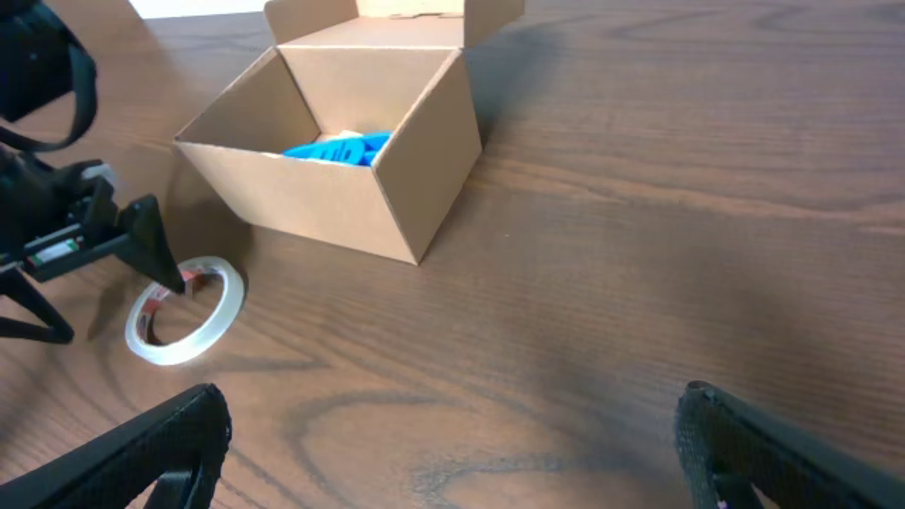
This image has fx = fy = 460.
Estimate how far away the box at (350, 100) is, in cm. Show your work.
Actual size ≈ 21.2 cm
Edge pixels: (247, 69), (479, 139)
Size in pixels = sqrt((479 - 247)^2 + (139 - 69)^2) = 242 px
Distance = focal length * actual size / size in pixels = 460 * 21.2 / 242 = 40.3 cm
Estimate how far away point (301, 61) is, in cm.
41.8
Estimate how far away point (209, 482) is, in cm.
8.8
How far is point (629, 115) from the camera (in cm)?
40.1
